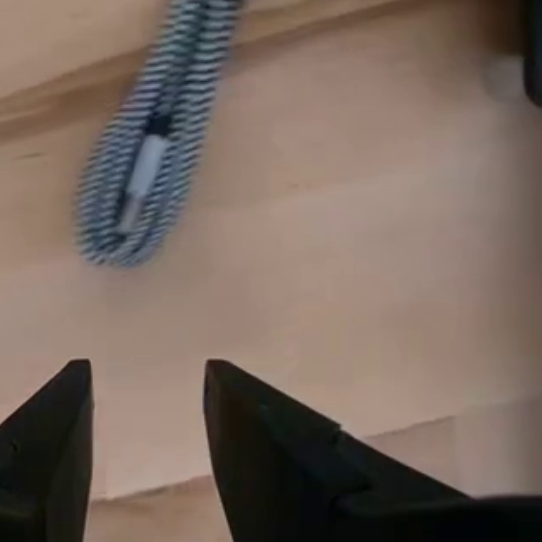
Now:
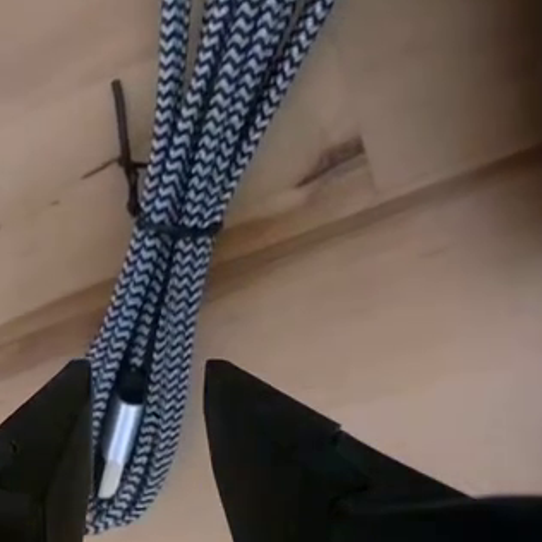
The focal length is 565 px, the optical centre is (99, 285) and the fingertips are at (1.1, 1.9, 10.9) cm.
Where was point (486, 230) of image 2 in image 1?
[436, 45]
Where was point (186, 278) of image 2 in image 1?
[213, 41]
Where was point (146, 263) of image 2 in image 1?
[185, 19]
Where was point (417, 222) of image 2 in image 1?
[387, 29]
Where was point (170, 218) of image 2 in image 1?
out of view
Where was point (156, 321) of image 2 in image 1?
[186, 75]
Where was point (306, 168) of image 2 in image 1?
out of view
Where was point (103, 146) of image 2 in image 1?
out of view
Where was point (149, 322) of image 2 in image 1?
[180, 74]
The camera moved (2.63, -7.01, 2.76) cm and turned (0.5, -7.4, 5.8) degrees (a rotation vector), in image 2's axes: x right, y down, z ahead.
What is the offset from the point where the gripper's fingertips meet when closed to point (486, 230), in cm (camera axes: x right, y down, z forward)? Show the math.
Match in image 1: (436, 45)
Lens distortion: small
Corrected for the turn = (436, 45) rotated by (-0.5, 7.4, -5.8) degrees = (513, -10)
Parallax in y = -10 - 230 = -240 px
Pixels from centre = -10 - 285 = -295 px
Depth = (focal length * move down - pixels from centre * move ahead) / parallax = (565 * (-7.01) - (-295) * 2.76) / (-240) = (-3960.65 - (-814.2)) / (-240) = -3146.45 / (-240) = 13.1 cm
Right of the camera = (x - centre x) * depth / focal length = (486 - 99) * 13.1 / 565 = 9.0 cm
Down from the camera = (y - centre y) * depth / focal length = (230 - 285) * 13.1 / 565 = -1.3 cm
From the fingertips = (right, down, depth) - fingertips = (9.0, -1.3, 13.1) - (1.1, 1.9, 10.9) = (7.9, -3.2, 2.2) cm
If I closed now, would that point be between the fingertips? no
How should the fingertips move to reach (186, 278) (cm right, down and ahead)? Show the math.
Match in image 1: (213, 41)
Lens distortion: small
Corrected for the turn = (213, 41) rotated by (-0.5, 7.4, -5.8) degrees = (264, 25)
Parallax in y = 25 - 278 = -253 px
Pixels from centre = 25 - 285 = -260 px
Depth = (focal length * move down - pixels from centre * move ahead) / parallax = (565 * (-7.01) - (-260) * 2.76) / (-253) = (-3960.65 - (-717.6)) / (-253) = -3243.05 / (-253) = 12.8 cm
Right of the camera = (x - centre x) * depth / focal length = (186 - 99) * 12.8 / 565 = 2.0 cm
Down from the camera = (y - centre y) * depth / focal length = (278 - 285) * 12.8 / 565 = -0.2 cm
From the fingertips = (right, down, depth) - fingertips = (2.0, -0.2, 12.8) - (1.1, 1.9, 10.9) = (0.9, -2.1, 1.9) cm
If I closed now, would that point be between the fingertips? no
